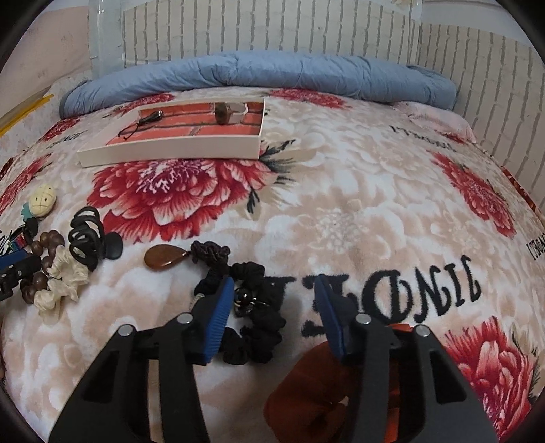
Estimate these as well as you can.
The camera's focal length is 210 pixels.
Any idea how far the surface at column 354, row 143 is from the surface at column 355, row 270? Reply in plain English.
=> Close to 0.26 meters.
Tell me the distance from the viewpoint to the surface at column 319, row 109. Reply in plain English.
=> About 0.45 meters from the camera.
Estimate how far from the lens the surface at column 214, row 371 is. Reply in plain English.
=> 0.10 meters.
the camera and the surface at column 207, row 221 less than 0.11 meters apart? (yes/no)
=> No.
Work out how far the surface at column 318, row 92 is from the camera's viewpoint. Reply in plain English.
=> I'd estimate 0.66 meters.
Which is nearer to the camera, would you say: the surface at column 361, row 328 or the surface at column 355, row 270? Reply in plain English.
=> Looks like the surface at column 361, row 328.
For this image, determine the depth of the surface at column 354, row 143. Reply in plain English.
=> Close to 0.33 meters.
